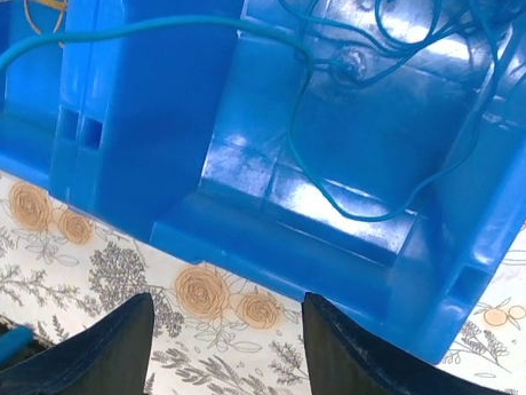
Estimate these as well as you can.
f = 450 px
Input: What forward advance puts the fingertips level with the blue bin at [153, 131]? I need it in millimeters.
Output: 84mm.
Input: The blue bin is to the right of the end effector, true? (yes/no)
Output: No.
